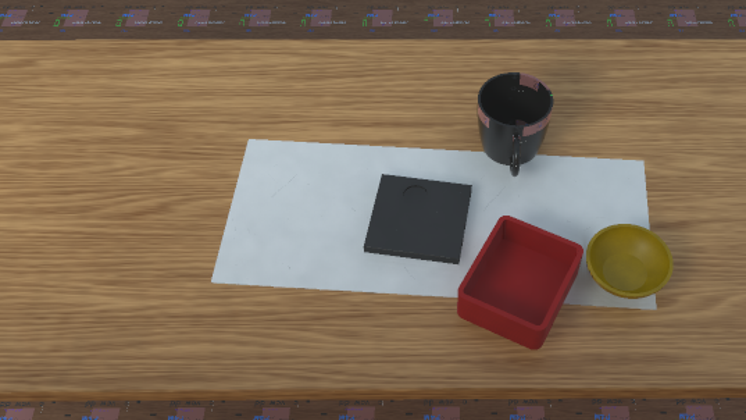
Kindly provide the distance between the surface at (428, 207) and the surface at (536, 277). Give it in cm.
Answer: 16.9
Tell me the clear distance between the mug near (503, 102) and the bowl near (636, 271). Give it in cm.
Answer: 12.9
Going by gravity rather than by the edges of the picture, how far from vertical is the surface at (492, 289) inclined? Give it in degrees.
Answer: 90
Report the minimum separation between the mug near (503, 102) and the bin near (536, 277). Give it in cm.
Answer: 7.2
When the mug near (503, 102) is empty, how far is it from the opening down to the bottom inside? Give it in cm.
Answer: 7.8
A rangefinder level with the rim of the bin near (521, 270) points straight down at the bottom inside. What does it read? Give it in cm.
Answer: 4.2
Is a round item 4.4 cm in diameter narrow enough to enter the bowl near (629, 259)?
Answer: yes
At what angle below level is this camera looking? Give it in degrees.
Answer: 53
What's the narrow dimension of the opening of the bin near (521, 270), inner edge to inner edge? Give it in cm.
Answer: 9.9
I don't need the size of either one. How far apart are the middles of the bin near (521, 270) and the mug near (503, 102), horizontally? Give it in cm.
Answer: 24.0
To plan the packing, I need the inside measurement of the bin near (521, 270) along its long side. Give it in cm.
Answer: 12.0
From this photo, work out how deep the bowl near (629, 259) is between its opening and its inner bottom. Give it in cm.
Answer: 2.9
